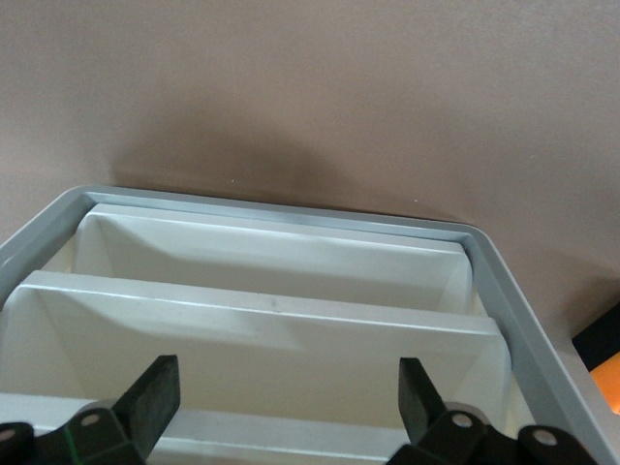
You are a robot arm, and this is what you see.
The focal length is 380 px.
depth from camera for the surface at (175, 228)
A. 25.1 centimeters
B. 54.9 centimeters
A

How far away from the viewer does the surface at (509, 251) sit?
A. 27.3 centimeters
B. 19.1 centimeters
A

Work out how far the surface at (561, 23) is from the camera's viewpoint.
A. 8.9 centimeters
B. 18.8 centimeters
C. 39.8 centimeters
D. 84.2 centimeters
B

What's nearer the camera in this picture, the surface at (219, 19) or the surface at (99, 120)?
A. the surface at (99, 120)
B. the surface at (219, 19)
B

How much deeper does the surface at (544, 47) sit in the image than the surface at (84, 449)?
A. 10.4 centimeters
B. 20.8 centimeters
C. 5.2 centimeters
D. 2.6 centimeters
A

